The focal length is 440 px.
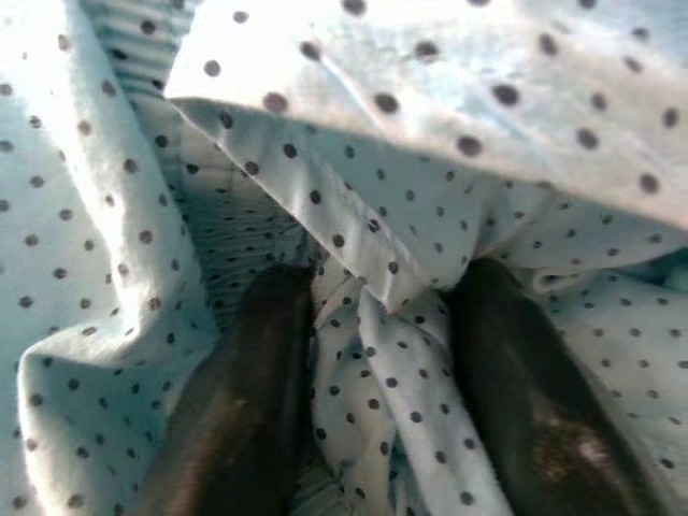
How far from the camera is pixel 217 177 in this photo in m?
0.07

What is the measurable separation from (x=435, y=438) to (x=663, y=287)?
0.06 metres

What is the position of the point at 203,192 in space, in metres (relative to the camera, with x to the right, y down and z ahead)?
(-0.024, -0.010, 0.076)

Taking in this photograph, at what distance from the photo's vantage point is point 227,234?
0.09 meters

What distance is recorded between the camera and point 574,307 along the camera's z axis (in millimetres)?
95

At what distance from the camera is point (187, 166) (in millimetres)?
71

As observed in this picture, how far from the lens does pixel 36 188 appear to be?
0.07 meters

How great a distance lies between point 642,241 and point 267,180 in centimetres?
6.8

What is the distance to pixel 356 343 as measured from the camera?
0.241ft

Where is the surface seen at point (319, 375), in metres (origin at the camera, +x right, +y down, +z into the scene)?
(-0.004, 0.021, 0.075)

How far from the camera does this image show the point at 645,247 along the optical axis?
7.8cm

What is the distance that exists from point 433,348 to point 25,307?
0.228 feet

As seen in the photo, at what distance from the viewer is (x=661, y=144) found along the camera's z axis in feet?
0.24

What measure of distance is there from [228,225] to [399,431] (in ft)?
0.16

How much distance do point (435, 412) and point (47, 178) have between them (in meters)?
0.08

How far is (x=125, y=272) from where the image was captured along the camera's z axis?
0.237 ft

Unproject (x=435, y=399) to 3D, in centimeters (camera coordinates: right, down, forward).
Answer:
(1.4, 2.2, 6.7)

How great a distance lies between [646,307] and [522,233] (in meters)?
0.03
